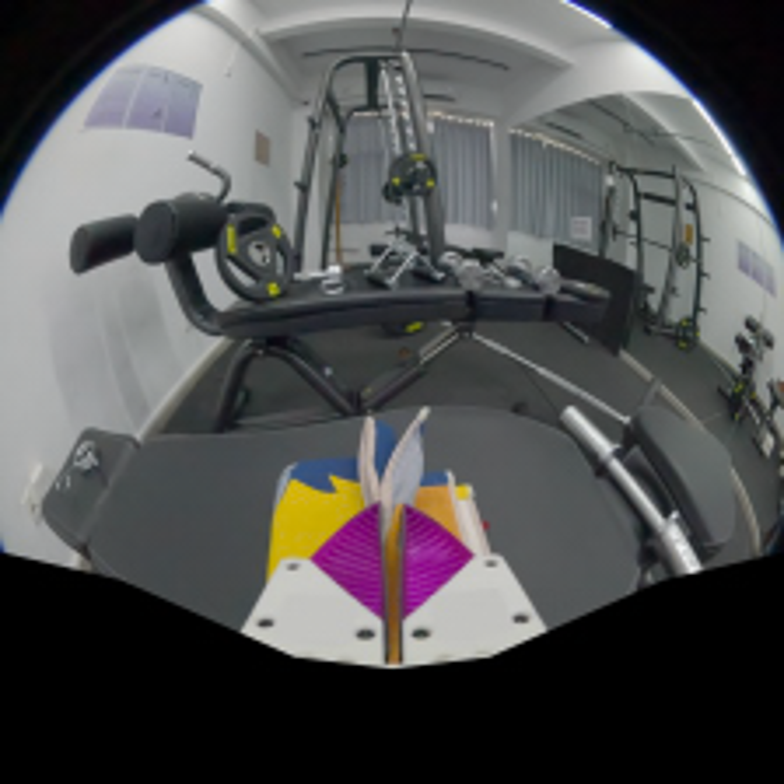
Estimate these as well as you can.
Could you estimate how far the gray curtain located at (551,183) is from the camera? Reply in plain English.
366.9cm from the camera.
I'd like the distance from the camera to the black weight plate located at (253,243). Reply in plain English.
Looks like 66.8cm.
